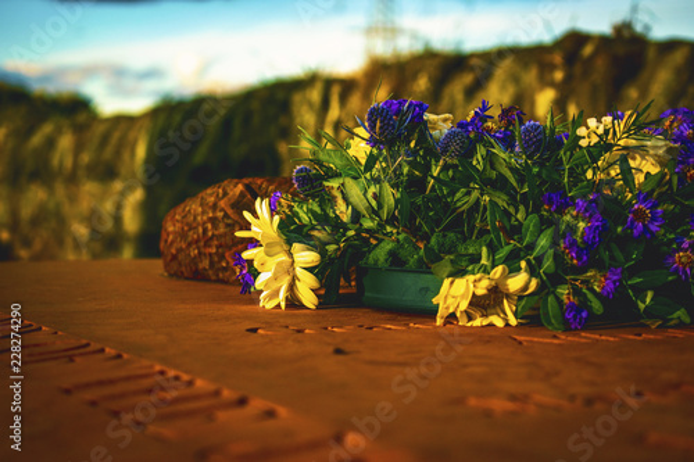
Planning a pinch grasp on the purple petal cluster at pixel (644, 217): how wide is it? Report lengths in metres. 0.034m
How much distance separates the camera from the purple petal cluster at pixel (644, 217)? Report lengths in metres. 0.772m
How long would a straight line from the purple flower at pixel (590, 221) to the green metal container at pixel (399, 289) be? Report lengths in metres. 0.175m
